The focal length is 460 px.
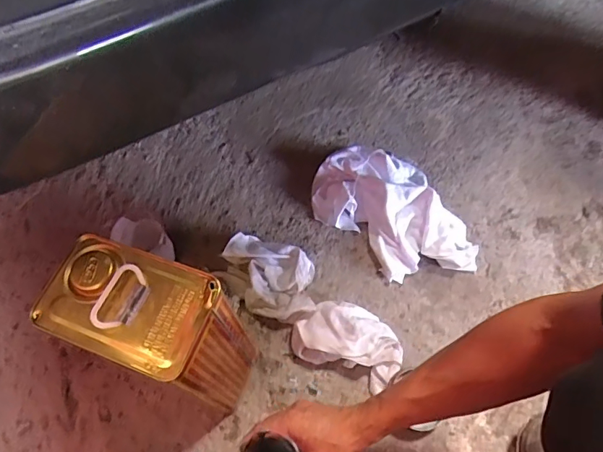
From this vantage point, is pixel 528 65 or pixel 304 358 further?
pixel 528 65

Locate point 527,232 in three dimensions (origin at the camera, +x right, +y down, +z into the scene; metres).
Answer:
(0.360, 0.011, 0.747)

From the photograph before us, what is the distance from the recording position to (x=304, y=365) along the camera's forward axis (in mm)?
633

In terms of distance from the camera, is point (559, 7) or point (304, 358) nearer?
point (304, 358)

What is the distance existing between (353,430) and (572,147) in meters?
0.635

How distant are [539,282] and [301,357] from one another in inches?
14.85

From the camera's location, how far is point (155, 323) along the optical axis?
16.42 inches

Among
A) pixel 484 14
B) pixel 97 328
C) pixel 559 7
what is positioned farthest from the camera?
pixel 559 7

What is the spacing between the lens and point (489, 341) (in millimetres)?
427

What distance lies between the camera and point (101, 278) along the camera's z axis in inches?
17.29

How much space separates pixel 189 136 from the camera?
0.842 metres

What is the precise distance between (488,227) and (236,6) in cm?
55.9

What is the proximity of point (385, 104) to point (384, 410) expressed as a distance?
0.593m

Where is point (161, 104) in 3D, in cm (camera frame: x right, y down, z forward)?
(-12.1, -10.5, 39.4)

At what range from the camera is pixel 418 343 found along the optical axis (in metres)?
0.645

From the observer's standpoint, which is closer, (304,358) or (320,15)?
(320,15)

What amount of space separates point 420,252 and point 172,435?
442 mm

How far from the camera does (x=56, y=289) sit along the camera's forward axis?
16.91 inches

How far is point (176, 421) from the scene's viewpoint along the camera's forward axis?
1.979 ft

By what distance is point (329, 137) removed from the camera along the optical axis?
2.785 feet

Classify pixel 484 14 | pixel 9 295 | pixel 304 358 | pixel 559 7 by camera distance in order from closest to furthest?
pixel 304 358
pixel 9 295
pixel 484 14
pixel 559 7

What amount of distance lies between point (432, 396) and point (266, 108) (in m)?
0.597

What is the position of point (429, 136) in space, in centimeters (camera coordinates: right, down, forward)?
(23.1, -16.2, 84.3)
